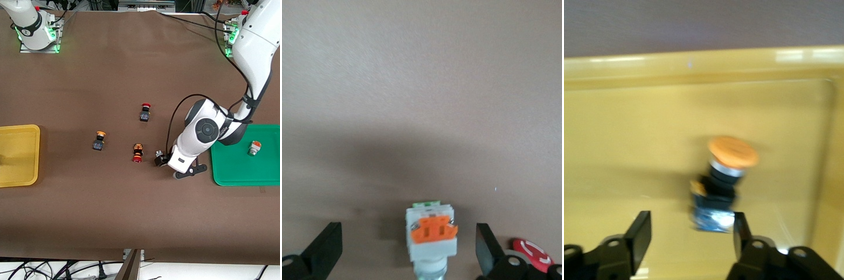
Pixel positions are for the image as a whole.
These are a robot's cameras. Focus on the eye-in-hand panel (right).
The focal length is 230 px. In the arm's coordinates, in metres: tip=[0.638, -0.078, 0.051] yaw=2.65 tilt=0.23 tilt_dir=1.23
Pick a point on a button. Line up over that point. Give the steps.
Button: at (721, 181)
Where the gripper would land: (694, 203)
Offset right in the picture ≈ 0.022 m
Offset up in the picture ≈ 0.021 m
Picture right, in the arm's axes = (cos(yaw), sin(yaw)) = (cos(2.65), sin(2.65)) = (-0.882, 0.472)
Picture up, in the arm's axes = (-sin(yaw), cos(yaw)) = (-0.472, -0.882)
Move = offset right × picture right + offset up × picture up = 0.022 × (-0.882, 0.472) + 0.021 × (-0.472, -0.882) = (-0.029, -0.008) m
Goal = tip + move = (0.638, -0.078) + (-0.029, -0.008) = (0.609, -0.086) m
Length of the move = √((-0.029)² + (-0.008)²) = 0.030 m
Lined up before the move (within 0.02 m)? 0.030 ≥ 0.02, so no
